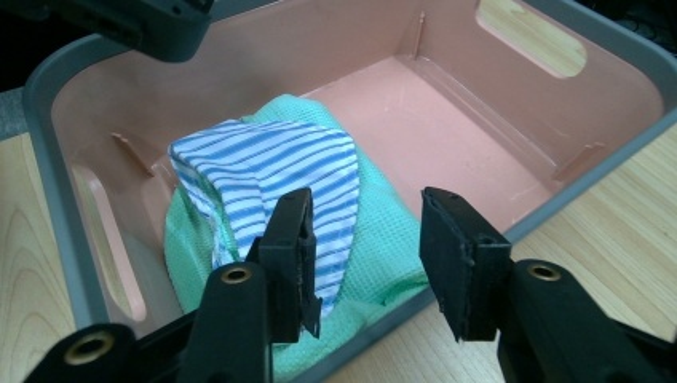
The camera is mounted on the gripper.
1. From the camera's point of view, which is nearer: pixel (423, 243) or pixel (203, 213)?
pixel (423, 243)
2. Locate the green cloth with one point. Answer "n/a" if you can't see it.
(376, 246)
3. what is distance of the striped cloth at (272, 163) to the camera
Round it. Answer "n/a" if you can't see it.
~20 cm
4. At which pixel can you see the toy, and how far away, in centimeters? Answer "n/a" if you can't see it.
n/a
